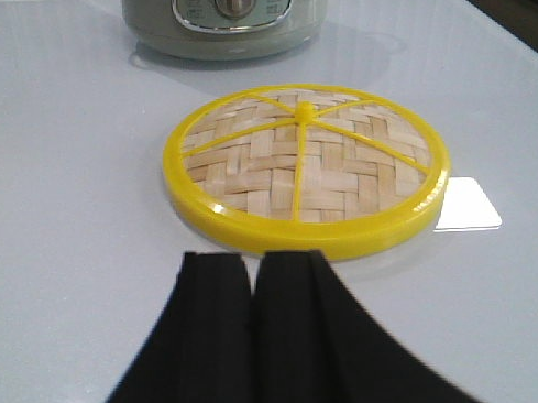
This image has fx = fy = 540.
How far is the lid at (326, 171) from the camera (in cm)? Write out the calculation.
Physical size ≈ 20.7 cm
Edges: (163, 158), (446, 182)
Size in pixels = √((446 - 163)² + (182 - 158)²) = 284 px
Distance = focal length × physical size / size in pixels = 540 × 20.7 / 284 = 39.4 cm
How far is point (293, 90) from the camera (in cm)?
50.3
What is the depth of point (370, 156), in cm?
38.9
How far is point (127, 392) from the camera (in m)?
0.072
